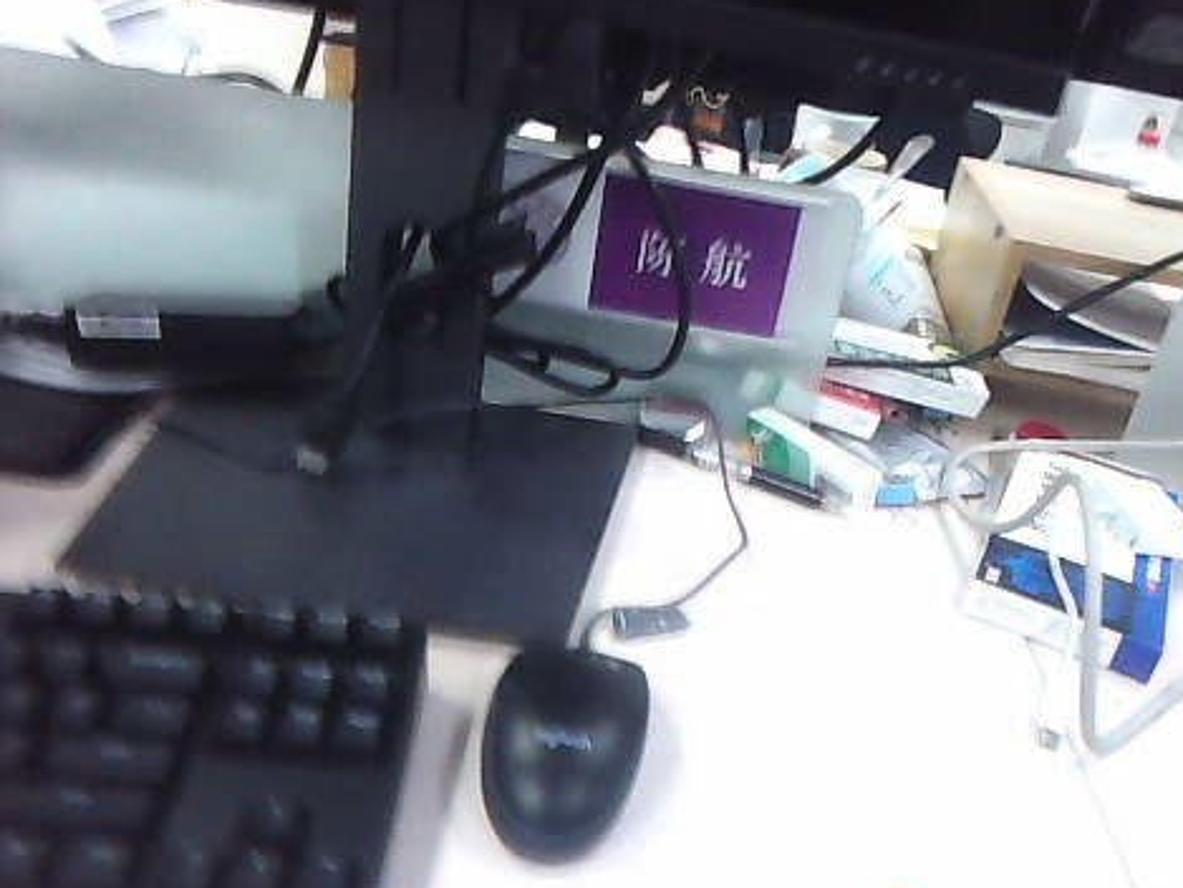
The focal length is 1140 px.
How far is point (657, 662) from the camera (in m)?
0.52
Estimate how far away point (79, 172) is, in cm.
63.2
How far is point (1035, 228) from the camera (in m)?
0.77
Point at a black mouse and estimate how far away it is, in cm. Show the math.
Pixel: (566, 725)
Endpoints: (482, 734), (634, 772)
Span in the image = √((634 − 482)² + (772 − 734)²) = 157 px
Actual span ≈ 5.7 cm
Distance from the camera = focal length × actual span / span in the image = 1140 × 5.7 / 157 = 41.4 cm
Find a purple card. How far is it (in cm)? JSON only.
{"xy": [740, 243], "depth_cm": 64.8}
